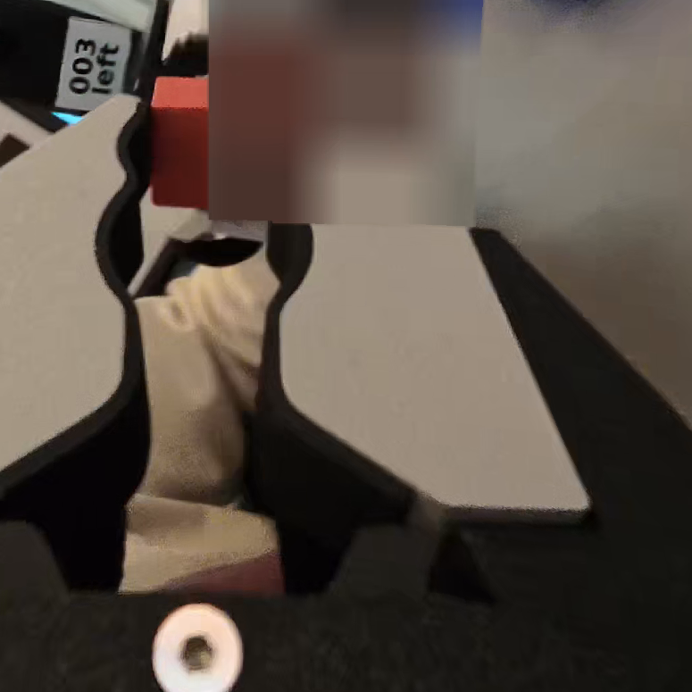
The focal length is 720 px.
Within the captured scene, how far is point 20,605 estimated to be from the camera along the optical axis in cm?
5.5

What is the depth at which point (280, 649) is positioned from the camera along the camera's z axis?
0.057m

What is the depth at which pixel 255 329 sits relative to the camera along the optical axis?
1.362 ft

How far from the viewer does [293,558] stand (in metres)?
0.332

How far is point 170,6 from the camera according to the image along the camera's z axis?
0.239 metres

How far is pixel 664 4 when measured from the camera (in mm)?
294
